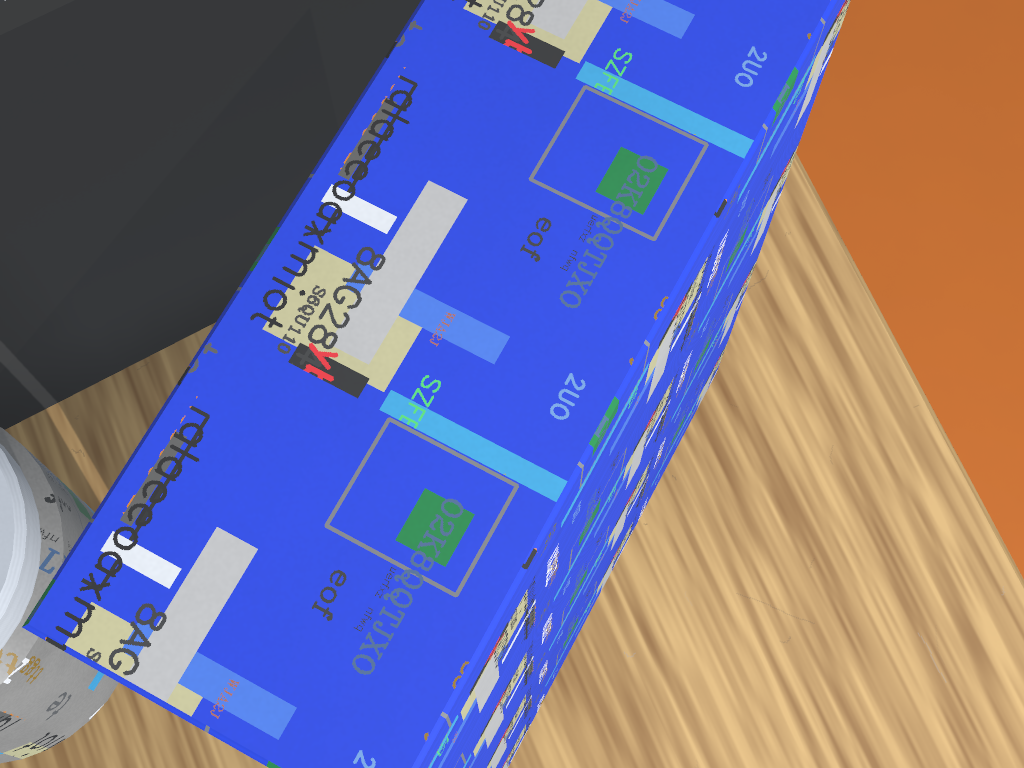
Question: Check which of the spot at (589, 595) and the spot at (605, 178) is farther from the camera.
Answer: the spot at (589, 595)

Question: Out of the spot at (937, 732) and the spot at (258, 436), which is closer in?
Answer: the spot at (258, 436)

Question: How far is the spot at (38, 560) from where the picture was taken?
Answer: 353 millimetres

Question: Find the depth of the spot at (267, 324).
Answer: 230 millimetres

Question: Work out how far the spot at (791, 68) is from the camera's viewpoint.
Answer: 242 millimetres

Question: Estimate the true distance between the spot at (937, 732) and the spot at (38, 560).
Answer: 238 millimetres

